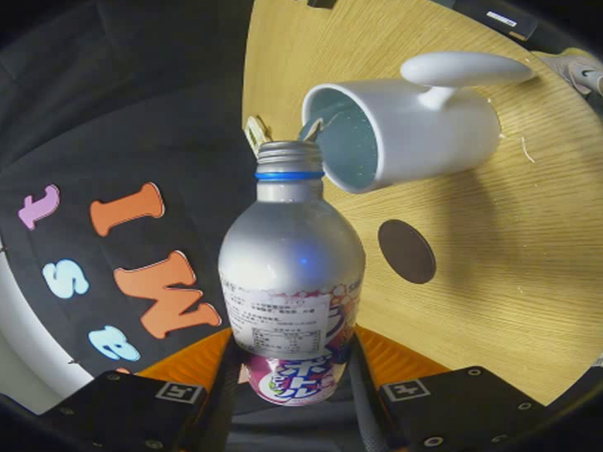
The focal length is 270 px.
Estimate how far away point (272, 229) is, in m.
0.094
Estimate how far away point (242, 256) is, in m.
0.096
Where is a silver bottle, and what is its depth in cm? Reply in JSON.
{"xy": [290, 255], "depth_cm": 9.0}
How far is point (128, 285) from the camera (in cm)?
67.5
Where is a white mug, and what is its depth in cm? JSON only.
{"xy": [408, 130], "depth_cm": 8.8}
